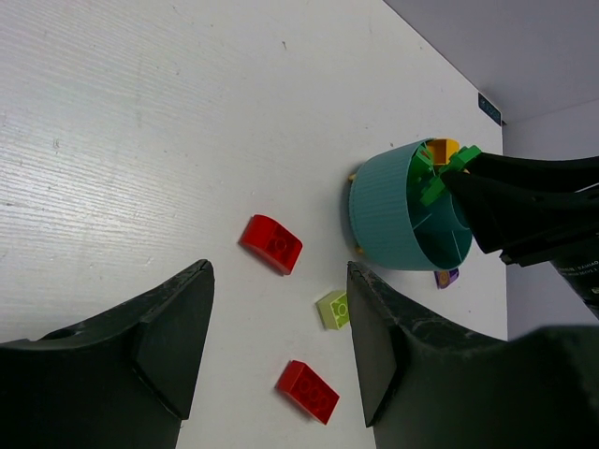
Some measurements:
Q: Does the red lego at x=300, y=383 come in narrower than 1 cm? (yes/no)
A: No
Q: Could you work out how the green lego at x=333, y=309 must move to reach the red lego at x=300, y=383, in terms of the camera's left/right, up/down and forward/back? I need it in centimetres. Use signs: + is right and down and forward.
A: [-3.6, 6.3, -4.2]
